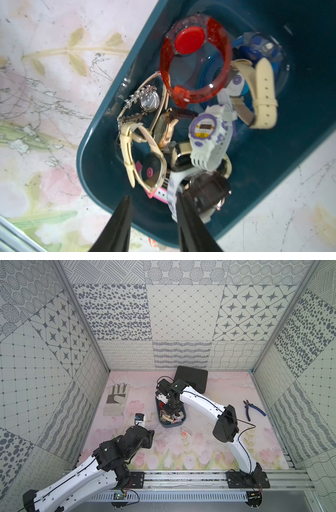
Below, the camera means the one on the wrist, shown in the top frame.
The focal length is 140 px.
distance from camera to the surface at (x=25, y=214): 8.3 in
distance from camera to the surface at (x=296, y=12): 5.1 in
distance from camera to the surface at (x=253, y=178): 6.0 in
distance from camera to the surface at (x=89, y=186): 5.1 in
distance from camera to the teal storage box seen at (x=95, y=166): 5.7 in
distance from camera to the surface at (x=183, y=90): 4.8 in
